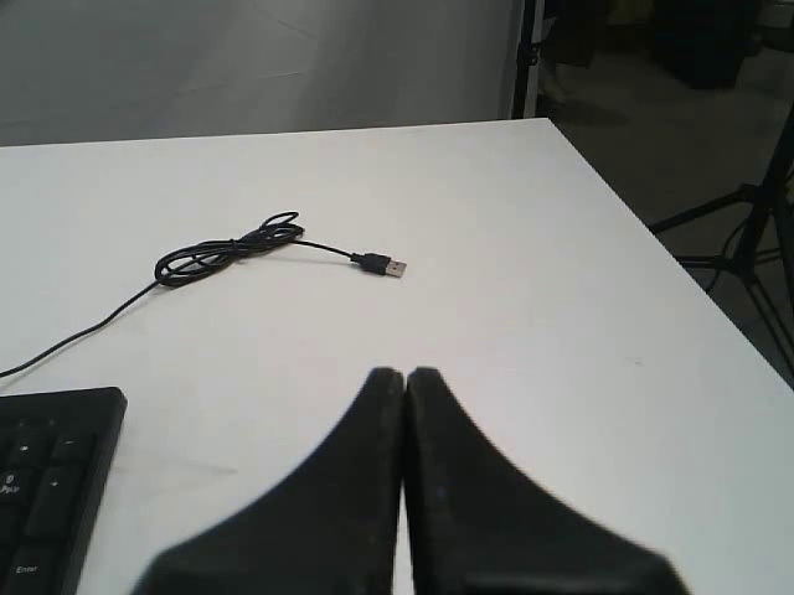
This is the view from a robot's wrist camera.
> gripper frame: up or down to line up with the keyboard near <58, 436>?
Down
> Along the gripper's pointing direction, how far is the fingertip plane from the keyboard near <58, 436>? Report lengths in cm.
15.7cm
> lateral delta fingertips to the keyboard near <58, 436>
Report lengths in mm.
Left: 166mm
